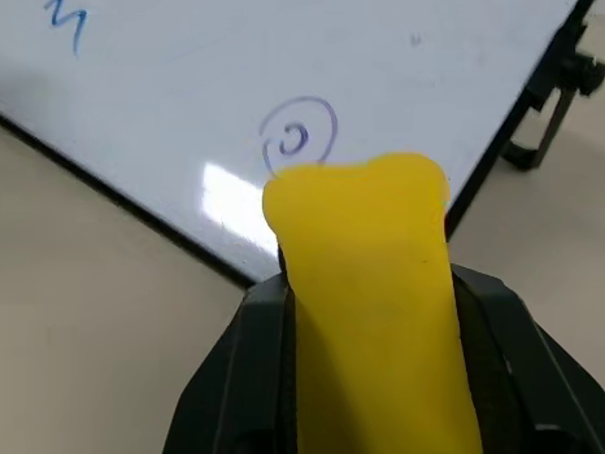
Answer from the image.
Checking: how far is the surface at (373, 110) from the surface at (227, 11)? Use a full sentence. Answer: The vector from the surface at (373, 110) to the surface at (227, 11) has a length of 8.1 centimeters.
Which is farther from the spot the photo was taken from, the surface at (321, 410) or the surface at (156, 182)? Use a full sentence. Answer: Of the surface at (321, 410) and the surface at (156, 182), the more distant from the viewpoint is the surface at (156, 182).
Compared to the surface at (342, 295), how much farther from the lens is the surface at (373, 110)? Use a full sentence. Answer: The depth offset of the surface at (373, 110) relative to the surface at (342, 295) is 10.2 centimeters.
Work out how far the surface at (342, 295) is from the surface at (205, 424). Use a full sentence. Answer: The segment joining the surface at (342, 295) and the surface at (205, 424) has a length of 3.3 centimeters.
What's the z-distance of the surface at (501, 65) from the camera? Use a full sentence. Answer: The surface at (501, 65) appears at a camera distance of 18.1 centimeters.
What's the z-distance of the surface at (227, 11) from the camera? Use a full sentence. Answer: Along the camera's viewing axis, the surface at (227, 11) is 21.8 centimeters out.
